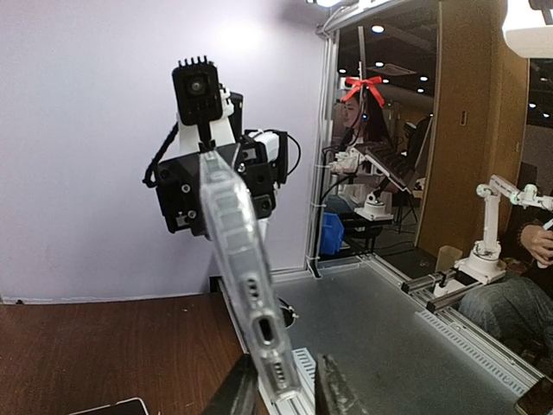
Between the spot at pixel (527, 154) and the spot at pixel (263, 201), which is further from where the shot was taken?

the spot at pixel (527, 154)

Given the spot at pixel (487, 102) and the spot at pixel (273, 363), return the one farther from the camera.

the spot at pixel (487, 102)

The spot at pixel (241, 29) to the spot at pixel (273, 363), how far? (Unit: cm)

76.0 cm

